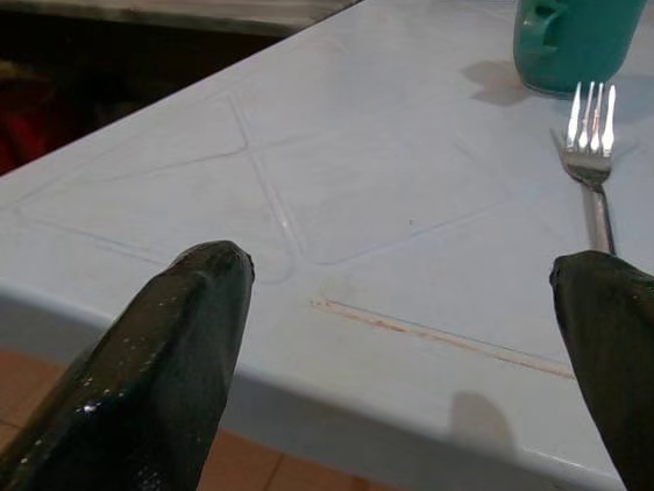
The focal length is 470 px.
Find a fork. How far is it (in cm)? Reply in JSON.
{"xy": [588, 147], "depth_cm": 25.3}
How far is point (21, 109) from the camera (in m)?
0.933
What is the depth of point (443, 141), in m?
0.265
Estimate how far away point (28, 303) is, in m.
0.163
